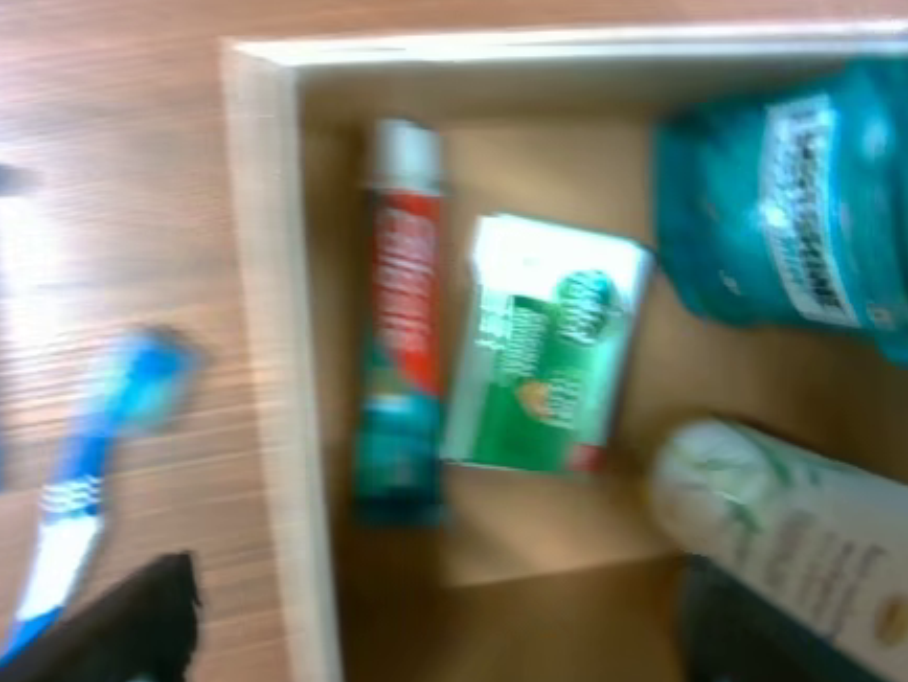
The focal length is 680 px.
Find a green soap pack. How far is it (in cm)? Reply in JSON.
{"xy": [557, 275], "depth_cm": 23.3}
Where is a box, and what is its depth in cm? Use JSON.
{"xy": [492, 618], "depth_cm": 25.9}
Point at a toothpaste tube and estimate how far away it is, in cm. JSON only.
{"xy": [400, 421], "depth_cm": 24.3}
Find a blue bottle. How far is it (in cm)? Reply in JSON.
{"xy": [883, 197], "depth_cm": 15.3}
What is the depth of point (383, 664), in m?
0.235
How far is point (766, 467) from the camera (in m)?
0.210
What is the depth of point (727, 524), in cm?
21.1
